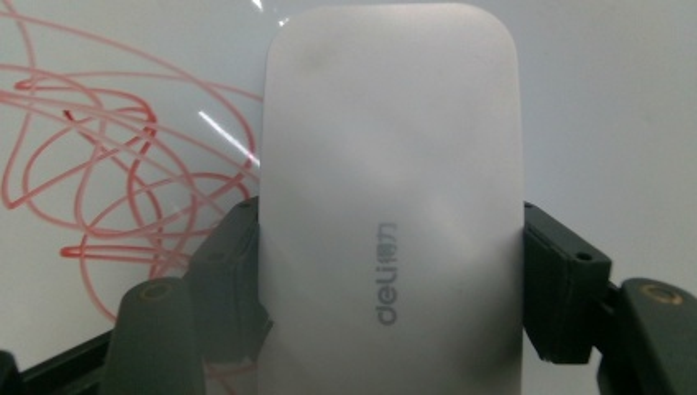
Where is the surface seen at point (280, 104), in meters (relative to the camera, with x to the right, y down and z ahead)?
(-0.016, -0.021, 0.083)

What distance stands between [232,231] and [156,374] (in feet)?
0.115

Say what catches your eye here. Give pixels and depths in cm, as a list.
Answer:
- scribble [124, 173]: 11.4 cm
- eraser [395, 198]: 7.8 cm

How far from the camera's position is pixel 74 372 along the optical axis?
58mm

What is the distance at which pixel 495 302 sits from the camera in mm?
78

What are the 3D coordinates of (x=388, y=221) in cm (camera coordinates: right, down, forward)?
(0.9, 0.5, 7.8)

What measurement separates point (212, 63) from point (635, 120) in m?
0.134

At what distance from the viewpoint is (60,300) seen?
0.373 feet

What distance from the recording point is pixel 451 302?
7.7cm

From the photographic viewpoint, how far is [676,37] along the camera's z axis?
0.359ft

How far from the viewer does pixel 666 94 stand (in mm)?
110

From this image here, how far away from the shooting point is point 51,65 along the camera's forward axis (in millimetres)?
116

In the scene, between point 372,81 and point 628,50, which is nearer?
point 372,81

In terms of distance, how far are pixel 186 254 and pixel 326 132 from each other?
0.213ft

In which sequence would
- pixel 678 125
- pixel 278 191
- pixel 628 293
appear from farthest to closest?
1. pixel 678 125
2. pixel 278 191
3. pixel 628 293

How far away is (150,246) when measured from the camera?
11.3 centimetres

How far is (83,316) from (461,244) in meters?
0.118

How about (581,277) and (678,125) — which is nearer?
(581,277)
